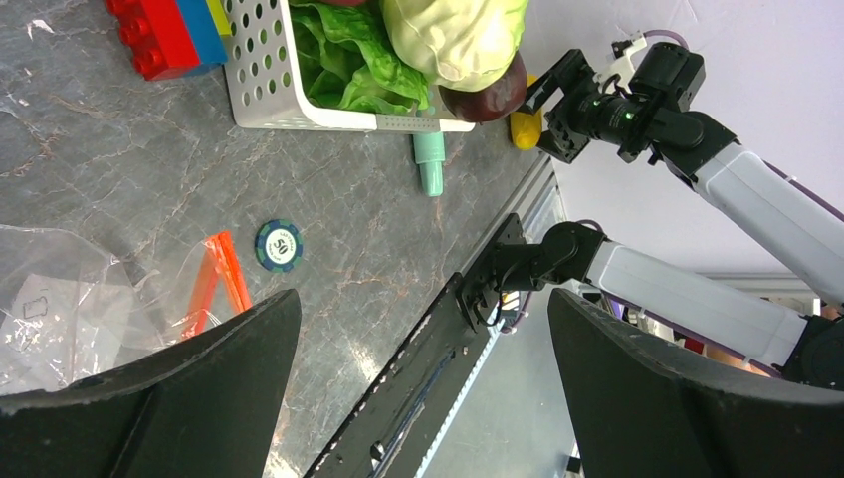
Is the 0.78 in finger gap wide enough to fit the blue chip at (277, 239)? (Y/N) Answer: N.
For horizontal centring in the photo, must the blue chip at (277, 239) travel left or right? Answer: Right.
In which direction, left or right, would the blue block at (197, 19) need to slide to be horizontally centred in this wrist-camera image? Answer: Right.
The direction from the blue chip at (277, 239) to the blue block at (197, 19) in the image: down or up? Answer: Up.
